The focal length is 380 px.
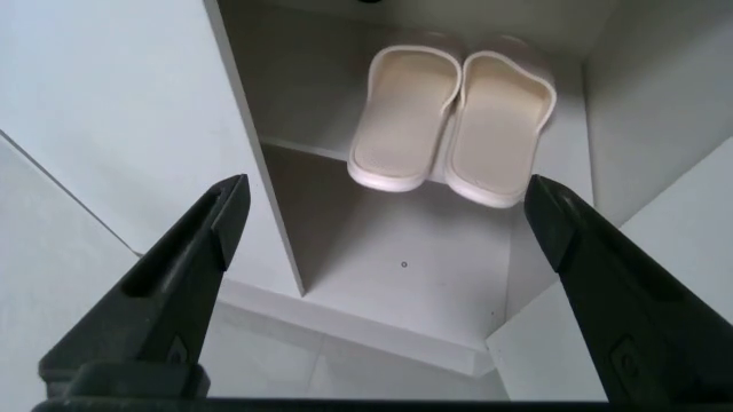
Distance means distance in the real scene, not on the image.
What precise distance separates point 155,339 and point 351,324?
0.60 metres

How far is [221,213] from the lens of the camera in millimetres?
106

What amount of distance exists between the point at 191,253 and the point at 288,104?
0.33 metres

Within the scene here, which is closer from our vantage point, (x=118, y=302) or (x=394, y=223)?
(x=118, y=302)

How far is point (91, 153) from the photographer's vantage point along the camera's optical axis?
0.35 m

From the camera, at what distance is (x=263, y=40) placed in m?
0.44

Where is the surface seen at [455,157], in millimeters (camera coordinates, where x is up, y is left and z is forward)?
(44, -83, 339)

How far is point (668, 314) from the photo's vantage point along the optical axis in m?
0.07

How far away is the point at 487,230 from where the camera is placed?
1.852 feet

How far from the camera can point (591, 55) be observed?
1.294ft

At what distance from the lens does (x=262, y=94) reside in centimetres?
39.7

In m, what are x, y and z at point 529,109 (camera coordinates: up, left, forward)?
(0.098, -0.168, 0.376)

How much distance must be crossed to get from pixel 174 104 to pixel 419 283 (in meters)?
0.39

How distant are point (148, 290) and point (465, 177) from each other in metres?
0.28

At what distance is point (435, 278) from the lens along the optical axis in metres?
0.53

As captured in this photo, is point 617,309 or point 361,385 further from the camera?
point 361,385

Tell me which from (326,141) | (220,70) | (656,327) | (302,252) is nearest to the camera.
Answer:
(656,327)

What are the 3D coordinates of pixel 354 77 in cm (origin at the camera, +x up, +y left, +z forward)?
(14.3, 1.1, 41.5)

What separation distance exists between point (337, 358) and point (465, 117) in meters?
0.46

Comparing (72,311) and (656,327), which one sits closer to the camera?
(656,327)

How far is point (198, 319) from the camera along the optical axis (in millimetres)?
91

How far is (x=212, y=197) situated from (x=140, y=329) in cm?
4.8

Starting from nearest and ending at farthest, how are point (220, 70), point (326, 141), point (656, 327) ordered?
1. point (656, 327)
2. point (220, 70)
3. point (326, 141)
